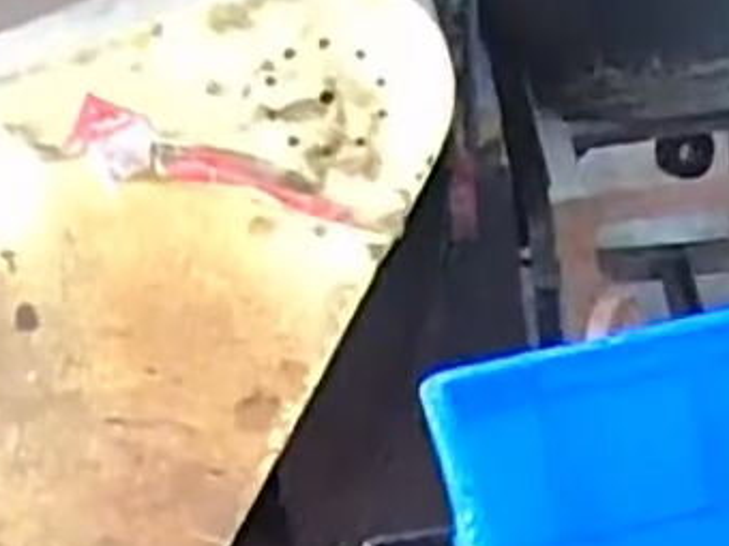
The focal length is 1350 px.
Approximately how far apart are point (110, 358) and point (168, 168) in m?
0.208

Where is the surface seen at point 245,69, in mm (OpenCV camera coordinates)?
(-100, -173, 1163)

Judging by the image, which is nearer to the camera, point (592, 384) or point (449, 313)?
point (592, 384)

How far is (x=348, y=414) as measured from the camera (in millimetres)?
1346

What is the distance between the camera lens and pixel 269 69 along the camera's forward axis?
1168mm

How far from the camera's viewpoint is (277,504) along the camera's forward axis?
140.9cm

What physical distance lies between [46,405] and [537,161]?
62.5cm

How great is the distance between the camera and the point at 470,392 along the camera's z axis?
2.759 ft

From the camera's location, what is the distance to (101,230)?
121.6 centimetres

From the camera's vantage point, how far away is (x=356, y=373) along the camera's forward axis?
133.7 centimetres

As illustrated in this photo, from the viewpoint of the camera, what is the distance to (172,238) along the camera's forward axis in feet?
4.016

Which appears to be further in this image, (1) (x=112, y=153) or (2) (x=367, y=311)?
(2) (x=367, y=311)

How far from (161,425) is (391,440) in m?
0.226

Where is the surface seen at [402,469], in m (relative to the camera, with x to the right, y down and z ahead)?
(0.039, 0.201, 1.389)

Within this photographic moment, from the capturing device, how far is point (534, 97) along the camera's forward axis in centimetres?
150.1

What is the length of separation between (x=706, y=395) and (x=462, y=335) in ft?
1.859

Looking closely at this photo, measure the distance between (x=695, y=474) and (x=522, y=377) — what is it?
0.147m

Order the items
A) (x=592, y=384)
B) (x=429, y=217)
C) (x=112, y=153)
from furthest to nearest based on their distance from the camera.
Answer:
(x=429, y=217) → (x=112, y=153) → (x=592, y=384)

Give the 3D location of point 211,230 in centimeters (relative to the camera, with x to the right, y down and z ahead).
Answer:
(-13.5, -3.8, 122.2)

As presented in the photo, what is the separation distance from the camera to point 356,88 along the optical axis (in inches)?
46.05

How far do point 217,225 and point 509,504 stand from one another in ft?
1.485

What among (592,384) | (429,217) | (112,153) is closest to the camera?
(592,384)

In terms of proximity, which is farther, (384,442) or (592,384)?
(384,442)
